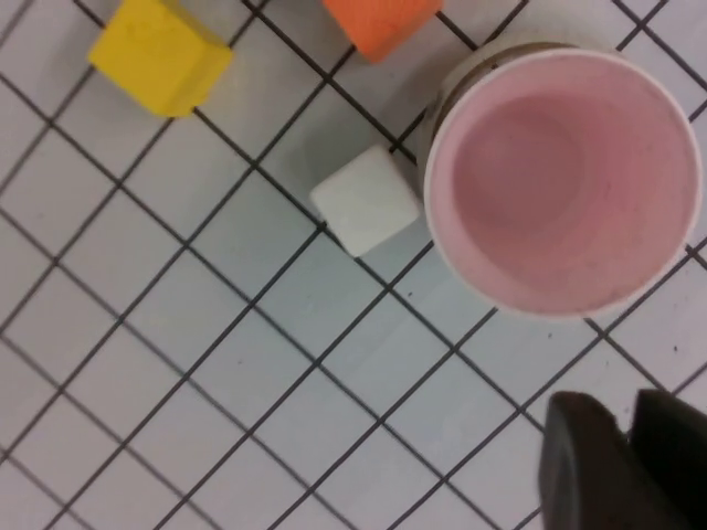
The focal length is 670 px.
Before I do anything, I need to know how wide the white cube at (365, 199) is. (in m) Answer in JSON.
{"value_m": 0.035}
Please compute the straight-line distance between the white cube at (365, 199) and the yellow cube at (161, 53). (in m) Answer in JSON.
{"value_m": 0.095}
